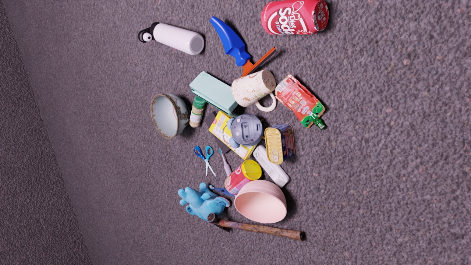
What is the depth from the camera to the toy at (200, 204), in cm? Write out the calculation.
Opposite edges: (182, 188), (219, 215)
True size across the line of sight ≈ 15.9 cm
Size in the image = sqrt((219 - 182)^2 + (215 - 188)^2) = 46 px
Focal length ≈ 340 px
Distance from the camera = focal length * true size / size in the image = 340 * 15.9 / 46 = 117.5 cm
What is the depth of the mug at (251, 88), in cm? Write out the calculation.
Opposite edges: (231, 86), (276, 86)
True size across the line of sight ≈ 12.0 cm
Size in the image = 276 - 231 = 45 px
Distance from the camera = focal length * true size / size in the image = 340 * 12.0 / 45 = 90.7 cm
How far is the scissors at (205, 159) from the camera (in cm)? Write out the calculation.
Opposite edges: (211, 147), (214, 176)
True size across the line of sight ≈ 10.3 cm
Size in the image = sqrt((214 - 211)^2 + (176 - 147)^2) = 29 px
Distance from the camera = focal length * true size / size in the image = 340 * 10.3 / 29 = 120.8 cm
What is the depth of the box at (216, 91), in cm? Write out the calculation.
Opposite edges: (189, 85), (238, 115)
True size across the line of sight ≈ 17.4 cm
Size in the image = sqrt((238 - 189)^2 + (115 - 85)^2) = 57 px
Distance from the camera = focal length * true size / size in the image = 340 * 17.4 / 57 = 103.8 cm
